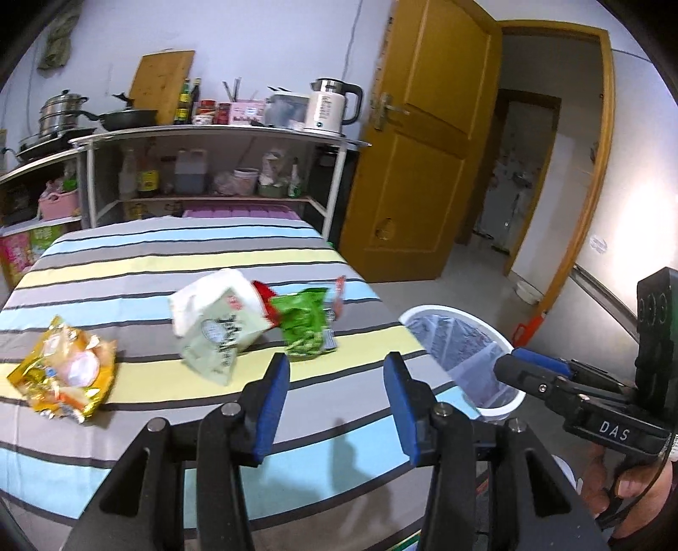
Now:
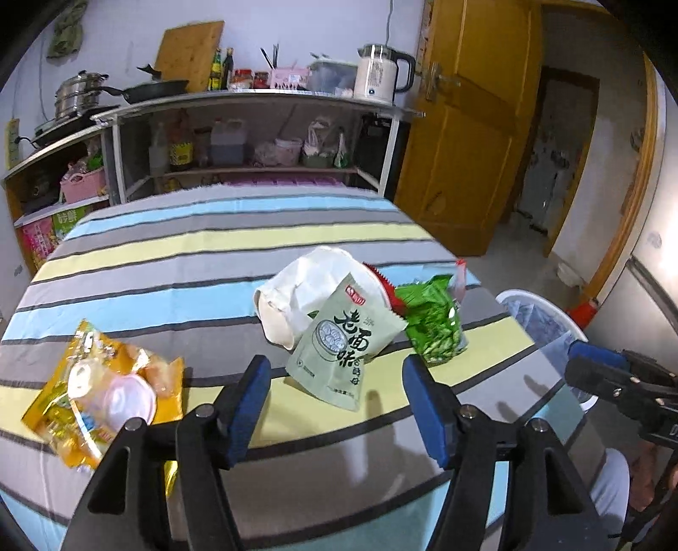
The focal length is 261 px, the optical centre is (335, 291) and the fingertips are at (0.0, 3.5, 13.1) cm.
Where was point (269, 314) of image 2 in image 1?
[176, 315]
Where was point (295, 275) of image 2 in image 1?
[196, 288]
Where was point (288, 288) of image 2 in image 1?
[187, 296]
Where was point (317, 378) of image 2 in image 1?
[200, 360]
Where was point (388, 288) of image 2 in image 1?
[265, 299]
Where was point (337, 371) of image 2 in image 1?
[216, 356]
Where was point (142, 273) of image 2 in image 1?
[100, 286]
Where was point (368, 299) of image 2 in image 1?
[246, 306]
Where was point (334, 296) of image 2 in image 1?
[217, 302]
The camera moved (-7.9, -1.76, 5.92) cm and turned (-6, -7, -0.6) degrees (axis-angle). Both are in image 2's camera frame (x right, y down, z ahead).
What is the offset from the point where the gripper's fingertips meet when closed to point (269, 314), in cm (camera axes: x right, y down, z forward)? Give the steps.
Match in image 1: (176, 315)
Lens distortion: too large to triangulate
Depth by eye: about 16.8 cm
Right of the camera = (x - centre x) * depth / focal length = (269 - 335) * 16.8 / 261 = -4.2 cm
Down from the camera = (y - centre y) * depth / focal length = (314 - 291) * 16.8 / 261 = 1.5 cm
Offset = (right, down, depth) - fingertips = (-4.2, 1.5, 16.8) - (0.0, 3.5, 13.1) = (-4.2, -2.0, 3.7) cm
Is that point where the fingertips would close? no
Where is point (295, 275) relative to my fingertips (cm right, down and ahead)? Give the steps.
Match in image 1: (196, 288)
Lens distortion: too large to triangulate
Depth by eye: about 18.5 cm
Right of the camera = (x - centre x) * depth / focal length = (295 - 335) * 18.5 / 261 = -2.8 cm
Down from the camera = (y - centre y) * depth / focal length = (275 - 291) * 18.5 / 261 = -1.1 cm
Offset = (right, down, depth) - fingertips = (-2.8, -1.1, 18.5) - (0.0, 3.5, 13.1) = (-2.8, -4.6, 5.4) cm
Is that point where the fingertips would close? no
